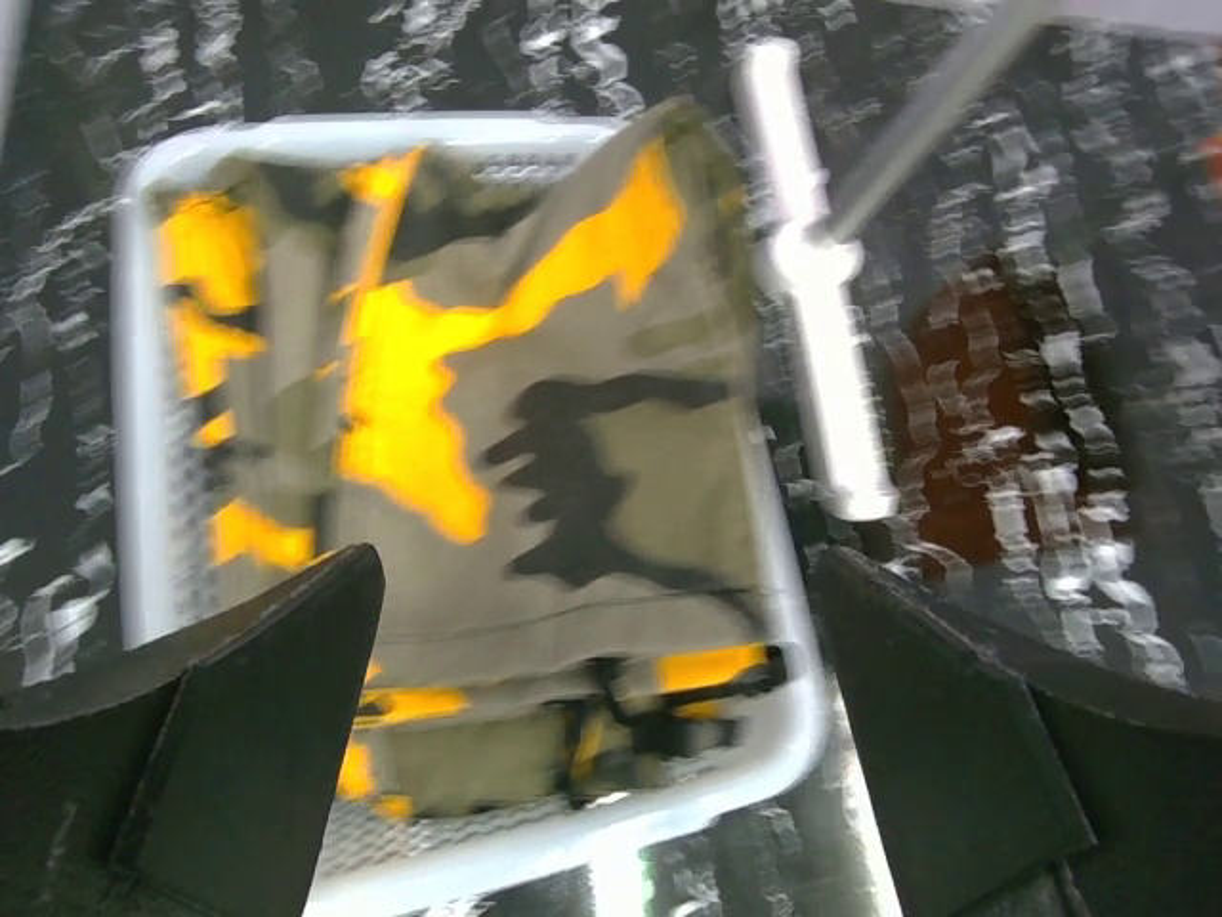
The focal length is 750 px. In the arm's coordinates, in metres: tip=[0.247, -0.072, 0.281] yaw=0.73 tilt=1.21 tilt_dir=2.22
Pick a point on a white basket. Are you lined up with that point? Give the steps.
White basket: pixel (379, 870)
Going straight down, the gripper lands at: (521, 643)
Error right in the picture ≈ -0.047 m
Error up in the picture ≈ -0.083 m
Picture right, in the arm's axes = (cos(yaw), sin(yaw)) = (cos(0.73), sin(0.73)) = (0.745, 0.667)
Picture up, in the arm's axes = (-sin(yaw), cos(yaw)) = (-0.667, 0.745)
Move = error right × picture right + error up × picture up = -0.047 × (0.745, 0.667) + (-0.083) × (-0.667, 0.745) = (0.020, -0.093) m
New position = tip + move = (0.247, -0.072) + (0.020, -0.093) = (0.267, -0.165) m
Distance to move = √(0.020² + (-0.093)²) = 0.095 m
Lined up (within 0.02 m)? 0.095 ≥ 0.02, so no
